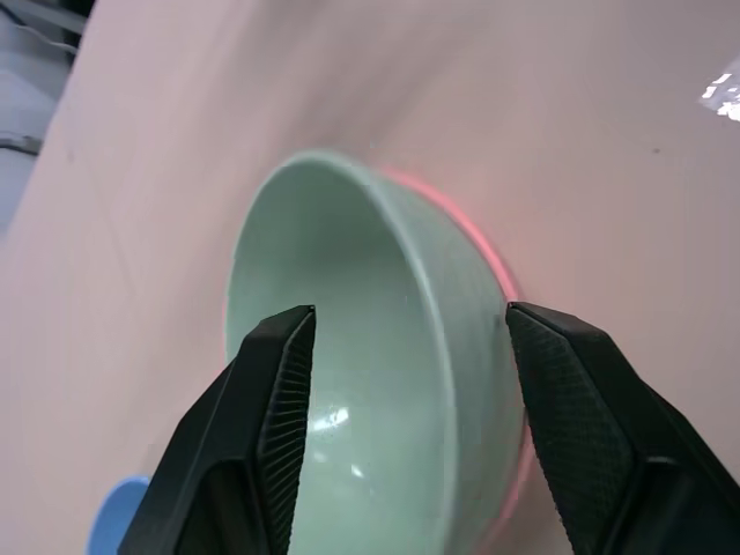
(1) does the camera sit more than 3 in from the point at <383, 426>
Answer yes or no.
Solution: Yes
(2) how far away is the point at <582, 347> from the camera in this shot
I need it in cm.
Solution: 7 cm
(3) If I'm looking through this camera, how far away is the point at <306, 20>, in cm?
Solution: 26 cm
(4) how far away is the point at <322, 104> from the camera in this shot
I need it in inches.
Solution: 10 in
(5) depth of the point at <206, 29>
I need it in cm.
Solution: 33 cm
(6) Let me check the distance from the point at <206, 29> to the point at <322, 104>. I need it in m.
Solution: 0.16 m
